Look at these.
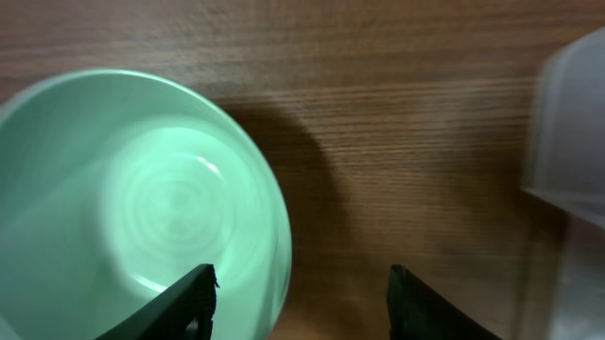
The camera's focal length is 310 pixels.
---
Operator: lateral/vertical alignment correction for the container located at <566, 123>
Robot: Move 11.6cm to the right and 3.2cm up.
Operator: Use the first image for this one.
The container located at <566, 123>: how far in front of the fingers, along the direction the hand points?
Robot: The container located at <566, 123> is 5.8cm ahead.
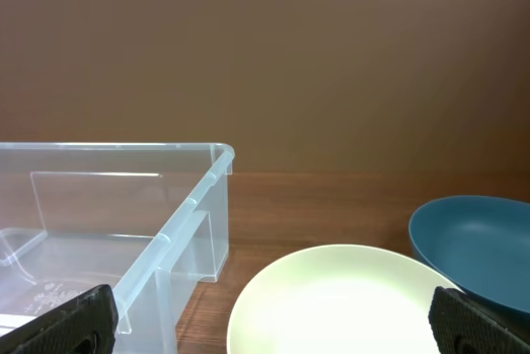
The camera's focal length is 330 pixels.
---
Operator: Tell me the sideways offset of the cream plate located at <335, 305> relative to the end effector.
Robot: For the cream plate located at <335, 305>: 5.2cm to the right.
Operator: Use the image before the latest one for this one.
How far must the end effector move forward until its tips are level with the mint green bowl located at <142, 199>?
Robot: 5.7cm ahead.
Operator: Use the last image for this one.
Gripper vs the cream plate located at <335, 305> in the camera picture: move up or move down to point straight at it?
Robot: Camera frame says down.
